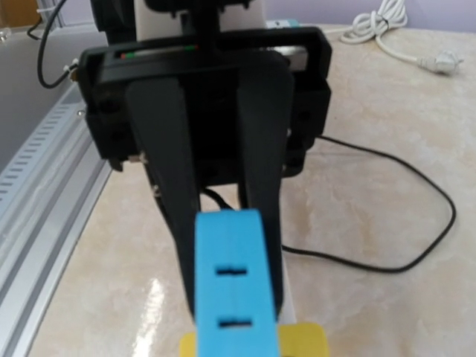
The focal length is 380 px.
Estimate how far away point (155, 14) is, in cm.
13.6
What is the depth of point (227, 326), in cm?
7.5
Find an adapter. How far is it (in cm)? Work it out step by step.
Location: (236, 286)
Edges: (195, 287), (271, 282)
Size in the image = sqrt((271 - 195)^2 + (287 - 282)^2) = 76 px
True size: about 1.7 cm
Distance = focal length * true size / size in the image = 380 * 1.7 / 76 = 8.5 cm
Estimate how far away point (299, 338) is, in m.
0.139
